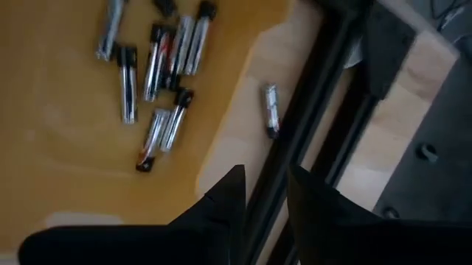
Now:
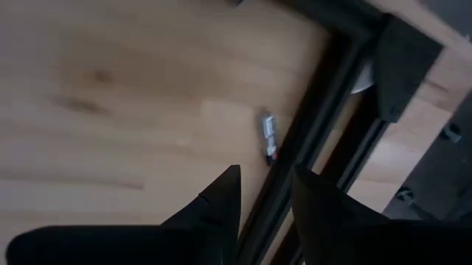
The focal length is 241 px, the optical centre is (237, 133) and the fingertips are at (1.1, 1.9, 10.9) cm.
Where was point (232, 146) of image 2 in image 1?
[238, 116]
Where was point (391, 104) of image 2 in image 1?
[379, 80]
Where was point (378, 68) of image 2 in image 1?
[366, 45]
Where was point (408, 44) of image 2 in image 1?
[389, 24]
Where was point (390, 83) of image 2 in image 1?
[377, 59]
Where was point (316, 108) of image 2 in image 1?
[313, 81]
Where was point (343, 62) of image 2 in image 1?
[336, 37]
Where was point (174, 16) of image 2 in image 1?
out of view
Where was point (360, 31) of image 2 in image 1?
[349, 8]
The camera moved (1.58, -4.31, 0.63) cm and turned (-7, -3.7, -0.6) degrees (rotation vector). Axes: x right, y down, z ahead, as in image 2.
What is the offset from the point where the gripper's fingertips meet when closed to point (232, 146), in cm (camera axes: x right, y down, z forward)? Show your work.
Same point in image 1: (238, 116)
Lens distortion: small
With the camera's turn undone = (238, 116) rotated by (7, 3.7, 0.6) degrees = (254, 86)
Shift in y = 86 − 146 = -60 px
Pixels from centre = 86 − 133 = -47 px
Depth = (focal length × move down − pixels from centre × move ahead) ÷ shift = (241 × (-4.31) − (-47) × 0.63) ÷ (-60) = (-1038.71 − (-29.61)) ÷ (-60) = -1009.1 ÷ (-60) = 16.8 cm
Right of the camera = (x − centre x) × depth ÷ focal length = (232 − 237) × 16.8 ÷ 241 = -0.3 cm
Down from the camera = (y − centre y) × depth ÷ focal length = (146 − 133) × 16.8 ÷ 241 = 0.9 cm
Offset = (right, down, depth) − fingertips = (-0.3, 0.9, 16.8) − (1.1, 1.9, 10.9) = (-1.4, -1.0, 5.9) cm
Between the fingers? no
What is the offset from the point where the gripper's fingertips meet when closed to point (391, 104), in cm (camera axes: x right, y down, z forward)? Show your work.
Same point in image 1: (379, 80)
Lens distortion: small
With the camera's turn undone = (379, 80) rotated by (7, 3.7, 0.6) degrees = (407, 47)
Shift in y = 47 − 104 = -57 px
Pixels from centre = 47 − 133 = -86 px
Depth = (focal length × move down − pixels from centre × move ahead) ÷ shift = (241 × (-4.31) − (-86) × 0.63) ÷ (-57) = (-1038.71 − (-54.18)) ÷ (-57) = -984.53 ÷ (-57) = 17.3 cm
Right of the camera = (x − centre x) × depth ÷ focal length = (391 − 237) × 17.3 ÷ 241 = 11.1 cm
Down from the camera = (y − centre y) × depth ÷ focal length = (104 − 133) × 17.3 ÷ 241 = -2.1 cm
Offset = (right, down, depth) − fingertips = (11.1, -2.1, 17.3) − (1.1, 1.9, 10.9) = (10.0, -4.0, 6.4) cm
Between the fingers? no
